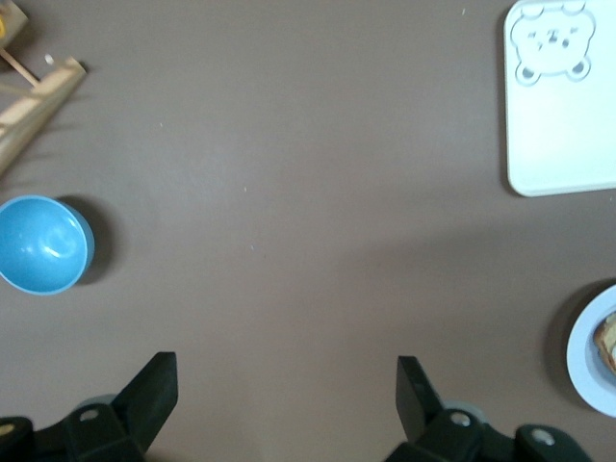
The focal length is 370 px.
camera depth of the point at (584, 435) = 0.599 m.
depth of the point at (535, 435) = 0.098 m.
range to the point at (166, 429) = 0.592 m.
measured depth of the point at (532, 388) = 0.587 m.
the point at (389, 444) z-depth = 0.597 m.
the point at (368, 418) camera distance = 0.590 m.
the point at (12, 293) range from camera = 0.560 m.
